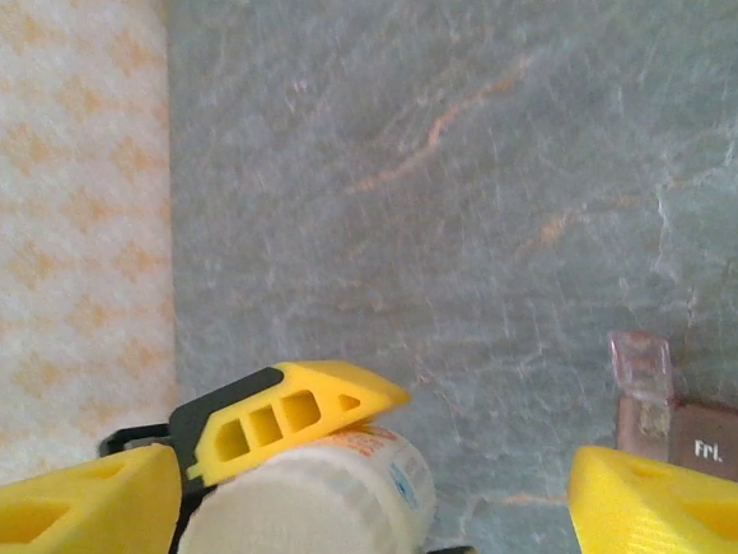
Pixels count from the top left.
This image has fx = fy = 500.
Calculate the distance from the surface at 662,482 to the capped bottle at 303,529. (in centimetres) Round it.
6 centimeters
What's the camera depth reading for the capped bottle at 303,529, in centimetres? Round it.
9 centimeters
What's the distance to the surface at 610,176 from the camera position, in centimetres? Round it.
28 centimeters
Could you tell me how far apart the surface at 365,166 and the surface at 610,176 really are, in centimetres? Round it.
20 centimeters
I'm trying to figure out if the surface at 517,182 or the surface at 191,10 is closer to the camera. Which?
the surface at 517,182
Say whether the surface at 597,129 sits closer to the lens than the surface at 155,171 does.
yes
